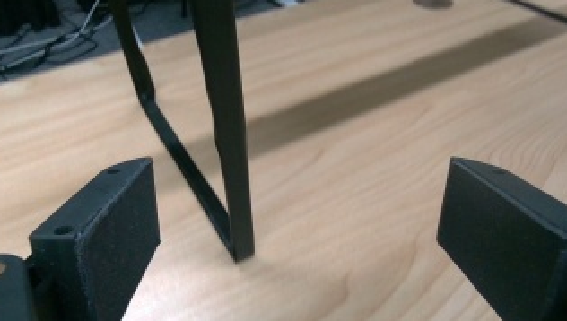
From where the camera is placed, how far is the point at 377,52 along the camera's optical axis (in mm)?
385

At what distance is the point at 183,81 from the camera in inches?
14.00

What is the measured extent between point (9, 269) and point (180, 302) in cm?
14.6

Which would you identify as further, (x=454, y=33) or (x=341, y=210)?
(x=454, y=33)

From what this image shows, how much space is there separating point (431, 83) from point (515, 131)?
79mm

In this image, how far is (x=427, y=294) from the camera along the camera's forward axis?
0.20 m

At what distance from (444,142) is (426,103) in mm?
49

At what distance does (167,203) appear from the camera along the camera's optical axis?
0.25m

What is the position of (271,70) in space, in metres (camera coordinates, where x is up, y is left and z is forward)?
(0.082, 0.011, 0.360)

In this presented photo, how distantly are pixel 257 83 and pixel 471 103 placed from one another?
0.584ft

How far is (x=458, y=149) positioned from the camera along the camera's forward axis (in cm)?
28.5

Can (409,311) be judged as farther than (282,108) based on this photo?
No

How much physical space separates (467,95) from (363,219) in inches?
6.53

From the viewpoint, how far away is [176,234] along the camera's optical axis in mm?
230

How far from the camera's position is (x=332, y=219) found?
239 mm

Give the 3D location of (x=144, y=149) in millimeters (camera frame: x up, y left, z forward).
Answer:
(8, 107, 295)

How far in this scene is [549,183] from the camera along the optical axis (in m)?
0.27

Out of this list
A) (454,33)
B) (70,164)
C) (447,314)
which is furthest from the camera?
(454,33)

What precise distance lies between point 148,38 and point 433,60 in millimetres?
1531

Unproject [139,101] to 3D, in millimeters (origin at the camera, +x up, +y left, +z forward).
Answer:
(52, 127, 339)

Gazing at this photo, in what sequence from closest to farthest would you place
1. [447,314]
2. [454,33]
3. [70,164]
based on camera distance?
[447,314] < [70,164] < [454,33]

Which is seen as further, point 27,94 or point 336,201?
point 27,94

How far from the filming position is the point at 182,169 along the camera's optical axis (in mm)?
272
